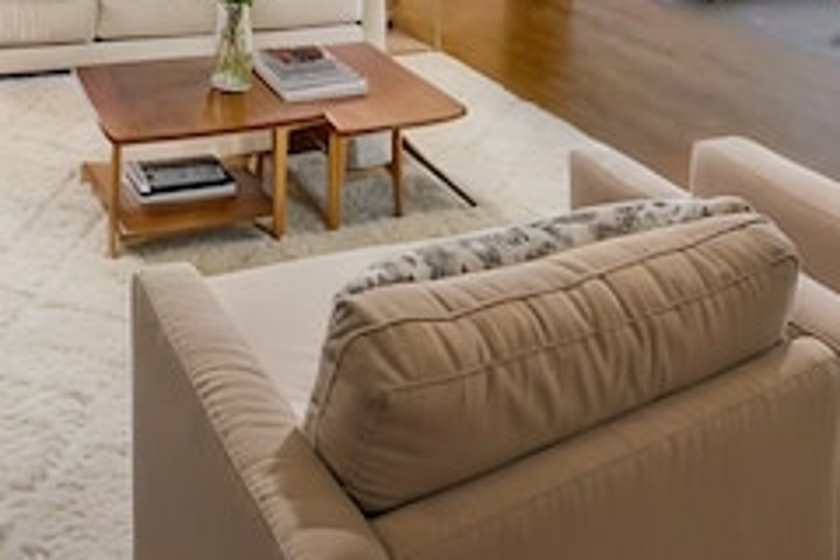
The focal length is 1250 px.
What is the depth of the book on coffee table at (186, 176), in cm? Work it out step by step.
Opposite edges: (126, 184), (234, 176)
Actual size ≈ 34.4 cm
Size in pixels = √((234 - 126)² + (184 - 176)²) = 108 px
Depth = focal length × actual size / size in pixels = 1250 × 34.4 / 108 = 398.1 cm
